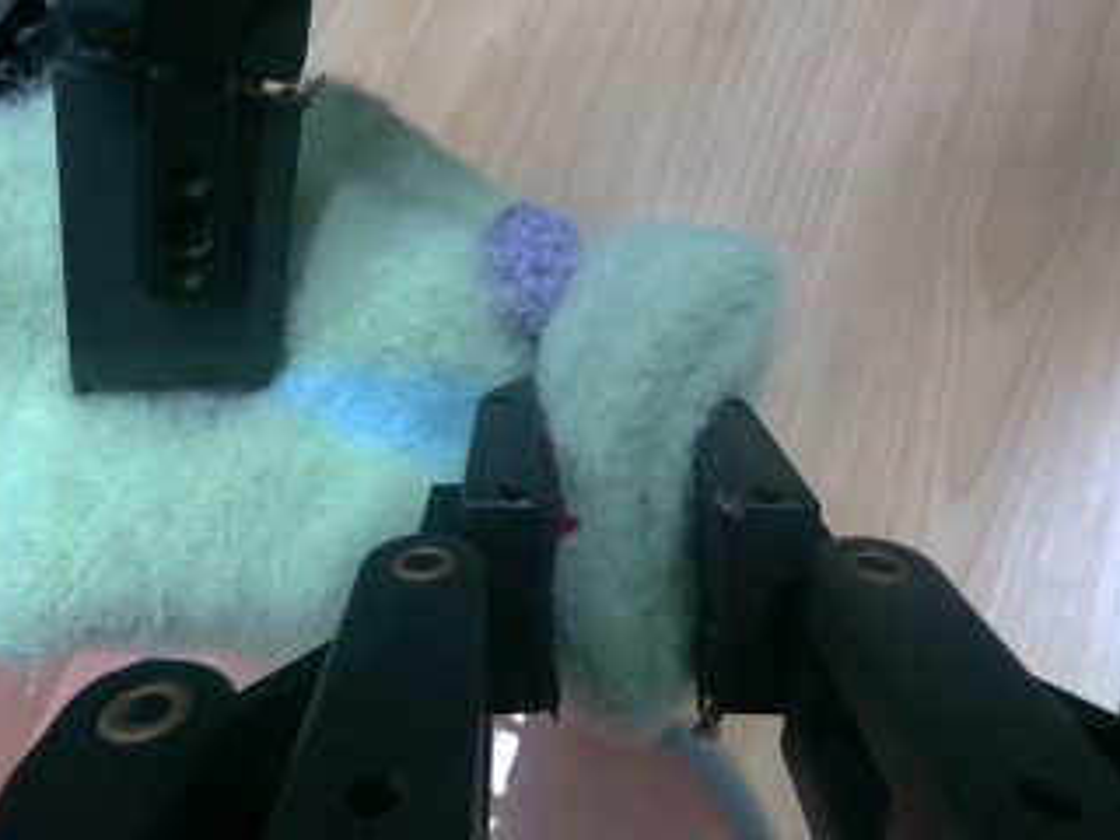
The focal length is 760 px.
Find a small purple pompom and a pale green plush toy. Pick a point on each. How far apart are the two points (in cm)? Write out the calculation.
Small purple pompom: pixel (533, 243), depth ≈ 9.5 cm
Pale green plush toy: pixel (57, 519), depth ≈ 10.6 cm
Gap in the image plane ≈ 7.6 cm
Depth gap = 10.6 − 9.5 = 1.1 cm
Total distance = √(gap in the image plane² + depth gap²) = √(7.6² + 1.1²) = 7.7 cm
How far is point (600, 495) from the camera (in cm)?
8.8
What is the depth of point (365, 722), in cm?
5.1
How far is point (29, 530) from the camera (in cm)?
10.5
